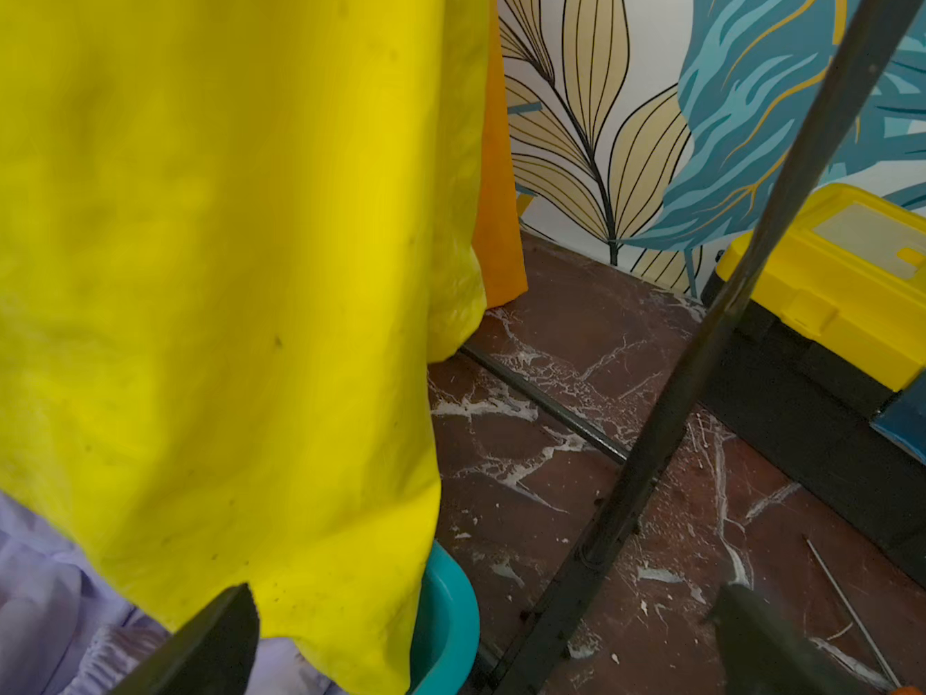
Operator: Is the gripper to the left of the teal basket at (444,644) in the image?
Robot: no
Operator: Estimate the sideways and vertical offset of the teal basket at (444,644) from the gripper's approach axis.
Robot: left: 0.018 m; down: 0.120 m
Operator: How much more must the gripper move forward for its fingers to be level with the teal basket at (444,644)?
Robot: 0.069 m
